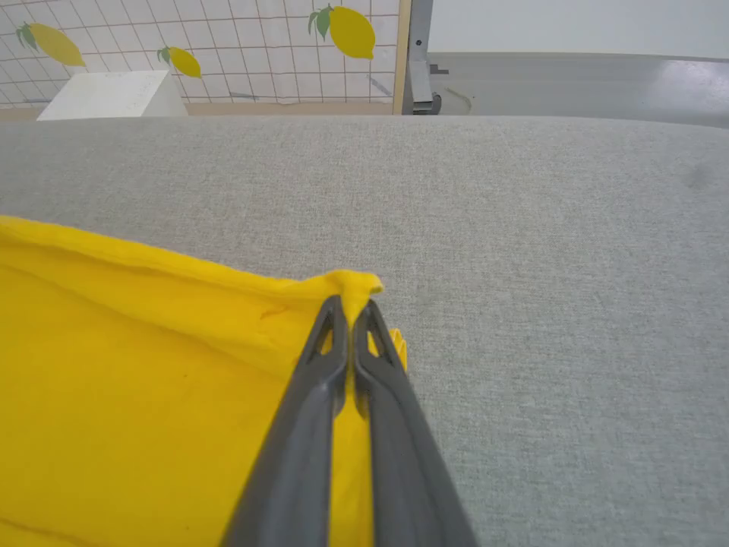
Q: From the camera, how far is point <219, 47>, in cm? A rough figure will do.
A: 69 cm
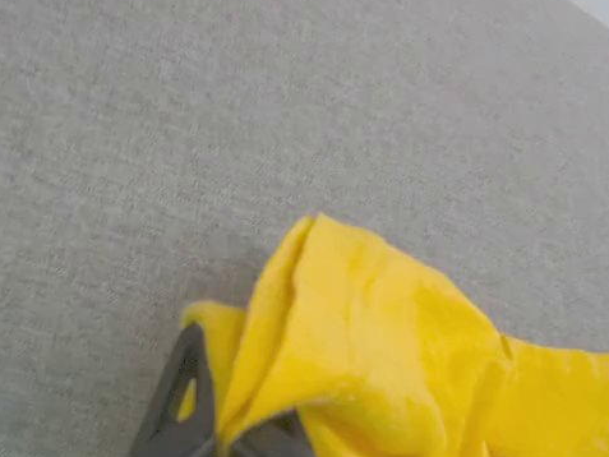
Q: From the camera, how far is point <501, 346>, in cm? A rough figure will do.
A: 20 cm
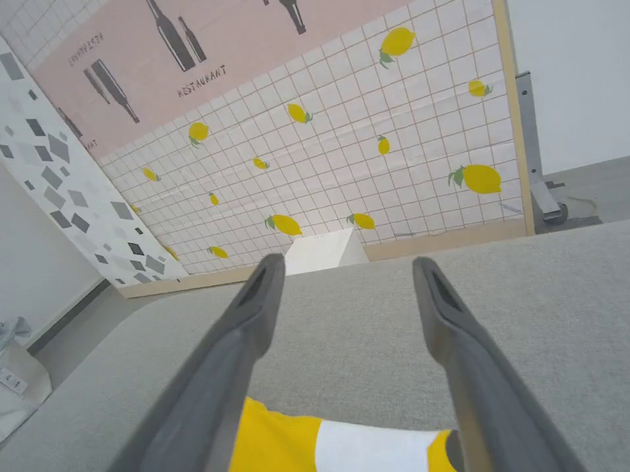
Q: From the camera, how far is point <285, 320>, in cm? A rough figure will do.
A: 39 cm
